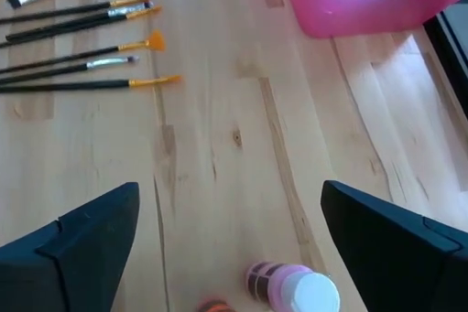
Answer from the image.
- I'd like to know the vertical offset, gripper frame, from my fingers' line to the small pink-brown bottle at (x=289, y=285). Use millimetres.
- Down: 80 millimeters
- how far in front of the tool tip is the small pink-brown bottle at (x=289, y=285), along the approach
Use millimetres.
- 36 millimeters
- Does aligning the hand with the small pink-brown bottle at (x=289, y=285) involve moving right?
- Yep
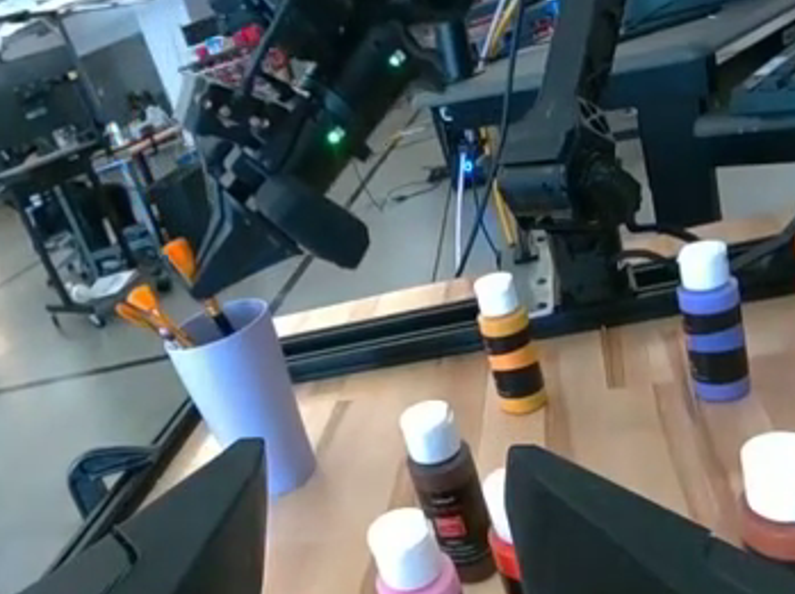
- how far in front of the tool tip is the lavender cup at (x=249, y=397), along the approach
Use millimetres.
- 361 millimeters
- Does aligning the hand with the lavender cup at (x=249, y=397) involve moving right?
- Nope
